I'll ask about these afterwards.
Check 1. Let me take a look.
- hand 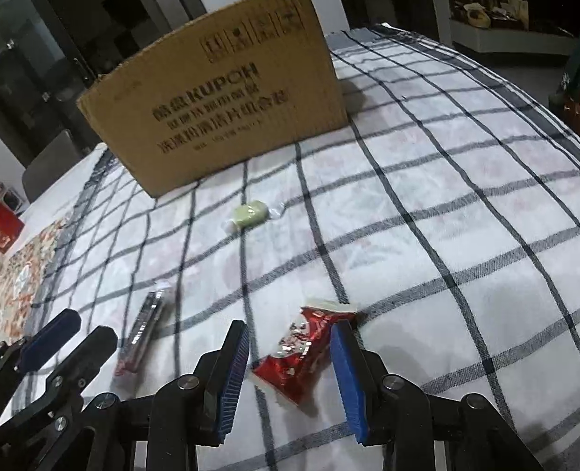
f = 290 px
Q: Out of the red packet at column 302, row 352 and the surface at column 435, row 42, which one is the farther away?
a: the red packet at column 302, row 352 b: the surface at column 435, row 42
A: b
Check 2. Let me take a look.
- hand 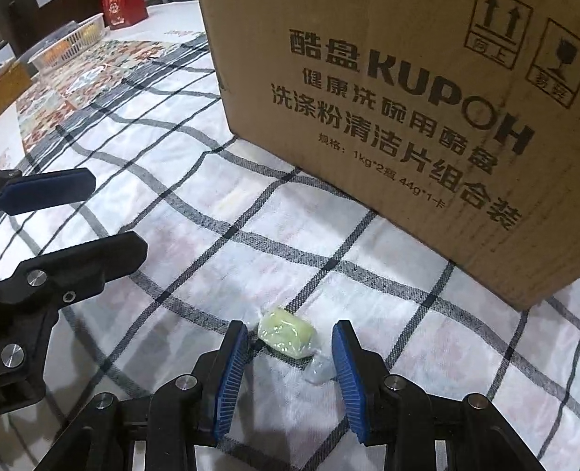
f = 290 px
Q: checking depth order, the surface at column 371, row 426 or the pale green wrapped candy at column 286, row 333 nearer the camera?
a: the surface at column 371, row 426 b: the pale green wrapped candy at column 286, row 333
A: a
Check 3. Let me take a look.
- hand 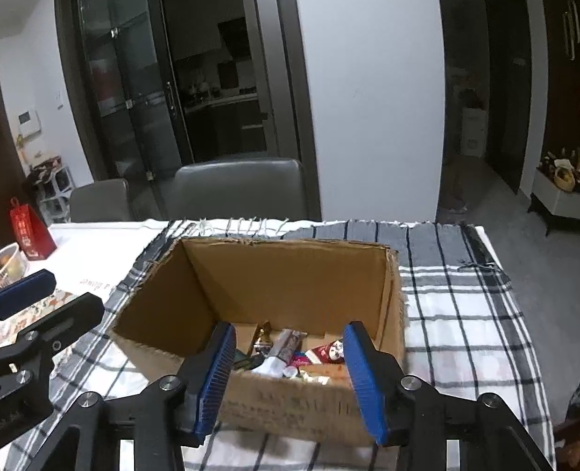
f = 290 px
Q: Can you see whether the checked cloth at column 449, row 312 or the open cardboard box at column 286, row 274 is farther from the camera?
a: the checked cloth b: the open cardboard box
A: a
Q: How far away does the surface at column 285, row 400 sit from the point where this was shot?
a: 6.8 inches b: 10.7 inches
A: a
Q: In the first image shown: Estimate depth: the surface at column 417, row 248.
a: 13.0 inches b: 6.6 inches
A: b
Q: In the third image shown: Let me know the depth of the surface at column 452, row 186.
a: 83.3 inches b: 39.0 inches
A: a
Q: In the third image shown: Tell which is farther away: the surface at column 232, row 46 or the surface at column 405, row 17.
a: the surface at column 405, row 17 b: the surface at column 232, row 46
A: b
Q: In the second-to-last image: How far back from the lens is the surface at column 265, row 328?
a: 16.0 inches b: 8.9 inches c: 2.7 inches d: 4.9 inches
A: d
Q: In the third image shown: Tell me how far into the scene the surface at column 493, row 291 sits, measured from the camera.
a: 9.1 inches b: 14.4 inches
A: b
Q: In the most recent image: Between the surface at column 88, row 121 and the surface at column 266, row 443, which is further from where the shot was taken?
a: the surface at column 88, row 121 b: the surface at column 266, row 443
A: a
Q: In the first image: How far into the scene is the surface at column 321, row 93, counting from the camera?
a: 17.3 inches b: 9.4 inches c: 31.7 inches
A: b
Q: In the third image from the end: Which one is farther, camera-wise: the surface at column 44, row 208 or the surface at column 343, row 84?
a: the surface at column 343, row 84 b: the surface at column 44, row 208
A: b
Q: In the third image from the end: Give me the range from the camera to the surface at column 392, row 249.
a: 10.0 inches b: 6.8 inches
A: b
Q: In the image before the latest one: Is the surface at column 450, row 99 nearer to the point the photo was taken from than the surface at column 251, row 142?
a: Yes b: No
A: a
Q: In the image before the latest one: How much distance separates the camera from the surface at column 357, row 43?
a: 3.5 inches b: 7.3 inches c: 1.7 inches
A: a
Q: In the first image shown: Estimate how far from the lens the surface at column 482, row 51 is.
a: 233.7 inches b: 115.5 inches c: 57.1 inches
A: c
